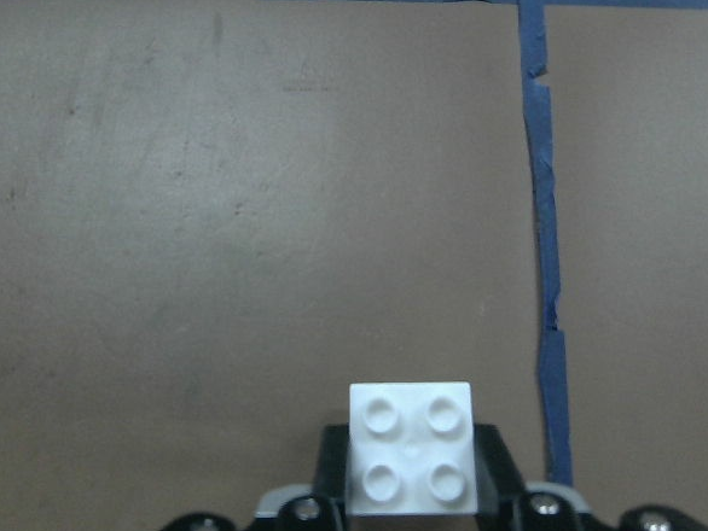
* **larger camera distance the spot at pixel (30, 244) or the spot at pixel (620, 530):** The spot at pixel (30, 244)
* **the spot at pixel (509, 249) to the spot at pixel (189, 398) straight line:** 11cm
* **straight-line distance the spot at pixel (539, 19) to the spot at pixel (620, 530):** 18cm
